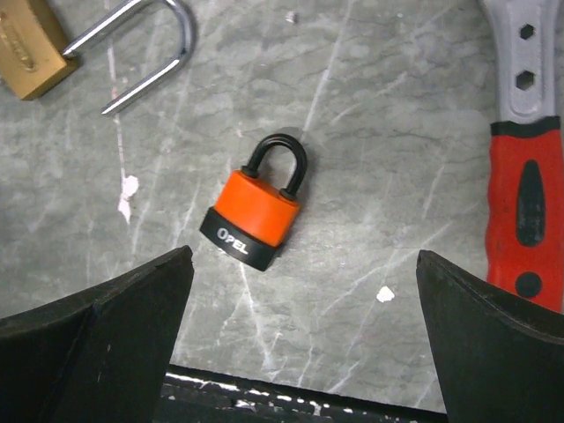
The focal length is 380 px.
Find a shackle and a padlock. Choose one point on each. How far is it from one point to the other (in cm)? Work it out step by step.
Shackle: pixel (132, 92), depth ≈ 22.7 cm
Padlock: pixel (248, 219), depth ≈ 20.7 cm
Gap in the image plane ≈ 10.5 cm
Depth gap = 22.7 - 20.7 = 2.0 cm
Distance = √(gap in the image plane² + depth gap²) = √(10.5² + 2.0²) = 10.7 cm
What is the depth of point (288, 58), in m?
0.21
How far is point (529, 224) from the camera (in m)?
0.18
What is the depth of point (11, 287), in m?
0.30
